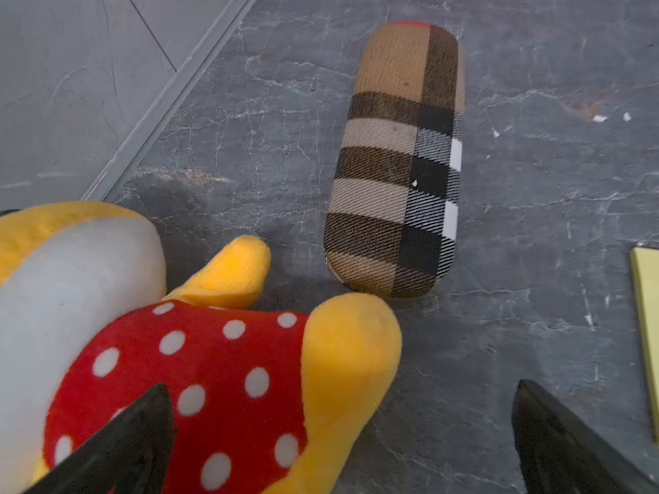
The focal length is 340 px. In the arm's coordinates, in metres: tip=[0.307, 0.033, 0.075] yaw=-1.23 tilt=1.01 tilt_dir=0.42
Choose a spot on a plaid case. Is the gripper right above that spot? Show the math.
Plaid case: pixel (399, 160)
Spot straight below the gripper: (344, 409)
Offset right in the image ≈ 0.025 m
Offset up in the image ≈ 0.095 m
Image right, in the arm's axes = (cos(yaw), sin(yaw)) = (cos(-1.23), sin(-1.23)) = (0.334, -0.942)
Image up, in the arm's axes = (-sin(yaw), cos(yaw)) = (0.942, 0.334)
Move = offset right × image right + offset up × image up = 0.025 × (0.334, -0.942) + 0.095 × (0.942, 0.334) = (0.098, 0.008) m
Target = tip + move = (0.307, 0.033) + (0.098, 0.008) = (0.405, 0.041) m
Distance to move = √(0.098² + 0.008²) = 0.098 m
Lined up (within 0.02 m)? 0.098 ≥ 0.02, so no
